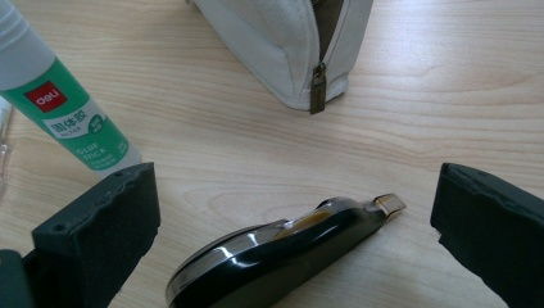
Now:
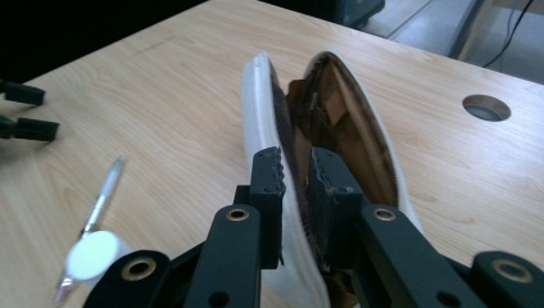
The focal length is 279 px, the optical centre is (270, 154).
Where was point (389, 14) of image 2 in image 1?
out of view
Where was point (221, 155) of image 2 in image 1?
[140, 36]
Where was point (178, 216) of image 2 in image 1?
[111, 95]
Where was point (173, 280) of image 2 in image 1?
on the gripper
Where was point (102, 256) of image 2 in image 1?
out of view
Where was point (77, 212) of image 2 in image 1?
out of view
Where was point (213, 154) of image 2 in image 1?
[131, 39]
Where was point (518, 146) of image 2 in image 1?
out of view
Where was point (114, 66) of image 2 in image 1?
out of view
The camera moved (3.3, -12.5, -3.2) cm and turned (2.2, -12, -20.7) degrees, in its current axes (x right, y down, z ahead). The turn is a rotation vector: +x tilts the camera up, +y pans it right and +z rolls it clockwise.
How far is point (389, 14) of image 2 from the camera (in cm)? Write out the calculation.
Match in image 1: out of view, so can't triangulate
Depth by eye ~ 186.4 cm
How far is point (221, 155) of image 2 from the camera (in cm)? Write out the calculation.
Match in image 1: (140, 36)
Lens distortion: small
With the camera's turn undone = (140, 36) rotated by (-2.2, 12, 20.7) degrees = (249, 29)
Parallax in y = 29 - 155 = -126 px
Pixels from centre = 29 - 154 = -125 px
Depth = (focal length * move down - pixels from centre * move ahead) / parallax = (279 * (-12.5) - (-125) * (-3.2)) / (-126) = (-3487.5 - 400) / (-126) = -3887.5 / (-126) = 30.9 cm
